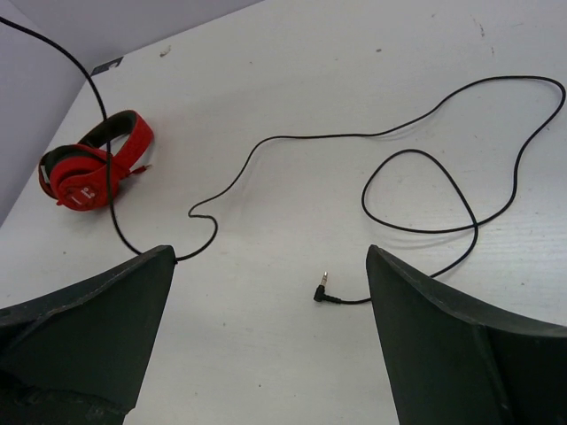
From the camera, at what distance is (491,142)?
30.5 cm

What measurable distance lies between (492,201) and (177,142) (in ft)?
1.401

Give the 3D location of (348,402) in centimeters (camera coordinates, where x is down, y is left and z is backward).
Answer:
(14.0, -4.9, -26.0)

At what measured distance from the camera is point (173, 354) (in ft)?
1.152

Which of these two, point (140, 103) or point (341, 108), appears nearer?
point (341, 108)

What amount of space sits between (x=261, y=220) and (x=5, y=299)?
1.505 ft

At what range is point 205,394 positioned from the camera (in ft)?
1.033

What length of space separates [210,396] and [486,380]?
0.984 ft

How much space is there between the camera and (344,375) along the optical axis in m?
0.270

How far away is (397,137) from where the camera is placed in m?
0.353

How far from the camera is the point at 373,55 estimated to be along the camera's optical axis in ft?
1.397

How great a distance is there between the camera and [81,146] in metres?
0.511

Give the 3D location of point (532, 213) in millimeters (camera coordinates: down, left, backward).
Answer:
(-3, -191, -264)

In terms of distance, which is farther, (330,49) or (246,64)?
(246,64)

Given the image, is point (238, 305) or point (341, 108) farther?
point (341, 108)

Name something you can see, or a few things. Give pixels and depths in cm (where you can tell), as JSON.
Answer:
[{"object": "plug", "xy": [321, 293], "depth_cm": 30.6}, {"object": "loose cable", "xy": [292, 136]}]

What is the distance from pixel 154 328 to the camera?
0.130 metres

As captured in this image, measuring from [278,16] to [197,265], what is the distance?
1.435 feet
